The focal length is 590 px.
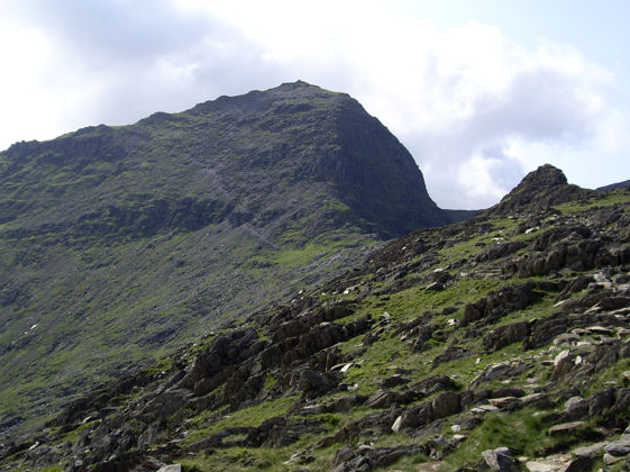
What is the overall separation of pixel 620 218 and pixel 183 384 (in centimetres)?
5824

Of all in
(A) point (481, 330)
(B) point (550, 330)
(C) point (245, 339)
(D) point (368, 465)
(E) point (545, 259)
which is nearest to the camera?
(D) point (368, 465)

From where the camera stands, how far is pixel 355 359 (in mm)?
53249

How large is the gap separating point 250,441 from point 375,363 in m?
14.1

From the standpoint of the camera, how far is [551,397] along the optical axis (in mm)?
24711

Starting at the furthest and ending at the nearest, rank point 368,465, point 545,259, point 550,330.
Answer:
1. point 545,259
2. point 550,330
3. point 368,465

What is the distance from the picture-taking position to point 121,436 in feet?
203

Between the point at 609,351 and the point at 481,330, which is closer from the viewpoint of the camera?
the point at 609,351

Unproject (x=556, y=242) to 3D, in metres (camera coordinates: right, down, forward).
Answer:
(26.51, 0.67, 66.06)

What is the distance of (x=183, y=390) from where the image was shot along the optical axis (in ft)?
225

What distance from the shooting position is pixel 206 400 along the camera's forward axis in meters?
63.4

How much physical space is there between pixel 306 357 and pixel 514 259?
88.7 ft

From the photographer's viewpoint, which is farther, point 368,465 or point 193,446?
point 193,446

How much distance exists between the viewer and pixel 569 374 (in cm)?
2702

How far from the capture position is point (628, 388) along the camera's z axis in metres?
21.3

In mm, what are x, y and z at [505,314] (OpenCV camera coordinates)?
(15062, 6170, 47477)

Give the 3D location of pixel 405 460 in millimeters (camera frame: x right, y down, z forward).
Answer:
(3682, 9125, 24413)

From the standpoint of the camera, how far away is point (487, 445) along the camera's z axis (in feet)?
73.0

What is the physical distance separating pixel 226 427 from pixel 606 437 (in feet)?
104

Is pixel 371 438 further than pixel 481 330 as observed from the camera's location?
No

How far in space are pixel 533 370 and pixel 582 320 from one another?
7.85 metres

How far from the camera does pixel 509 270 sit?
62.9m

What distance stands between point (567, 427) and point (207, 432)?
33.7 metres
